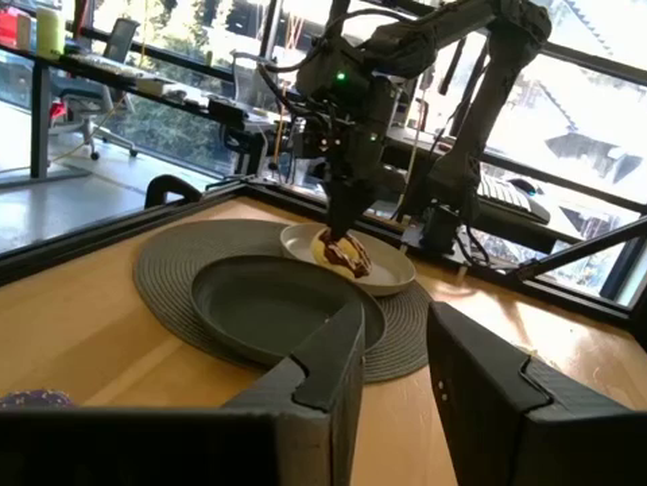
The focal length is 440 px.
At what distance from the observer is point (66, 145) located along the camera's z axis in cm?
364.7

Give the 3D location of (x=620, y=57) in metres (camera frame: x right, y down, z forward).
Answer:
(2.035, -1.272, 2.820)

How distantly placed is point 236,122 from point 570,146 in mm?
2407

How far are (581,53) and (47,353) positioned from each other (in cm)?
350.6

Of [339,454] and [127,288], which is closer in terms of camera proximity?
[339,454]

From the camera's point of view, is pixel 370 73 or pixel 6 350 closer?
pixel 6 350

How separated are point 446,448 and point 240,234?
40.7 cm

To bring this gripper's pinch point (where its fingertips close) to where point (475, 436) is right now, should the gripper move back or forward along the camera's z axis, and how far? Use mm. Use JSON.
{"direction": "back", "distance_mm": 35}

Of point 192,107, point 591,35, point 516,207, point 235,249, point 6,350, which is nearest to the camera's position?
point 6,350

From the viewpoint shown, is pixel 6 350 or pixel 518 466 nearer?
pixel 518 466

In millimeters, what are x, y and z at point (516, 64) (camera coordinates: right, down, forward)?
(290, -268, 632)

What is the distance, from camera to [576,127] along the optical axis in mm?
2997

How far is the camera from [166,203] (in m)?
0.683

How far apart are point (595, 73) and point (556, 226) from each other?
2.520 meters

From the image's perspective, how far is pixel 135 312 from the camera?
1.329 ft

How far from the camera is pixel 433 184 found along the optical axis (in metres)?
0.714

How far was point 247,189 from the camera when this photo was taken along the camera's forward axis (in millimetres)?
825

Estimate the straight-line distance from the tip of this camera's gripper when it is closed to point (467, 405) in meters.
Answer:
0.034

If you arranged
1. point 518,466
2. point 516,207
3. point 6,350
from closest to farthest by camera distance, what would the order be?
point 518,466 < point 6,350 < point 516,207

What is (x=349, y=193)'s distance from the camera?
54.4 centimetres

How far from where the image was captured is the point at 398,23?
55.3cm

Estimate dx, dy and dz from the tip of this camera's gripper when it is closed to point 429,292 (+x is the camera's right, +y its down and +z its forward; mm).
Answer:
(137, 52, 523)

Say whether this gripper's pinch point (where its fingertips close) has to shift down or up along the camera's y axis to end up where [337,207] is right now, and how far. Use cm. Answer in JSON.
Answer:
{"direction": "up", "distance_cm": 6.5}

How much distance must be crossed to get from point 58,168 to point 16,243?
130.4 centimetres

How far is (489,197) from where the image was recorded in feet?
3.465

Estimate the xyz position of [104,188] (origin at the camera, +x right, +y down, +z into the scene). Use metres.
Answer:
(-1.574, -0.393, 3.275)

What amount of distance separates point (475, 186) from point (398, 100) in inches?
9.35
